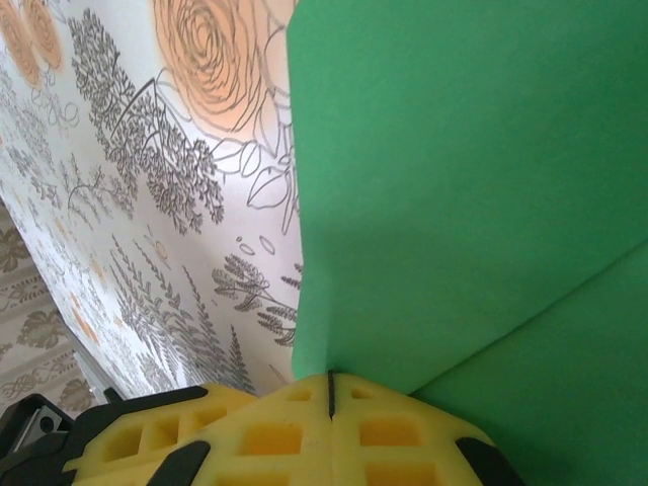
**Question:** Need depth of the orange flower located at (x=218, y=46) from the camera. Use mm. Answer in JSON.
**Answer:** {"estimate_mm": 78}

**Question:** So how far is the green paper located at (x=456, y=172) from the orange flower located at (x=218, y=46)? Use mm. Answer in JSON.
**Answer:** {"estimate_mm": 55}

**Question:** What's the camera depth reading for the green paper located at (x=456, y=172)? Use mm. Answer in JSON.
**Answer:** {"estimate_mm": 52}

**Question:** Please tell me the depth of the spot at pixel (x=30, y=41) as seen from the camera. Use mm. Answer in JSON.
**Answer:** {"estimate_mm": 155}

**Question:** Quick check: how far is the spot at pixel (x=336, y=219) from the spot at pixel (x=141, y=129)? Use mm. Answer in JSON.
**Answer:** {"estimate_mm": 80}

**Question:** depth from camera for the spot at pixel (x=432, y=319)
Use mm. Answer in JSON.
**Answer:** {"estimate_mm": 65}

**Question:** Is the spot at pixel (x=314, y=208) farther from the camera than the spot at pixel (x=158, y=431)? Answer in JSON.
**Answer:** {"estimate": false}

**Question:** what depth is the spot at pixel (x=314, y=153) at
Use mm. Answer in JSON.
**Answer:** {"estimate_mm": 69}

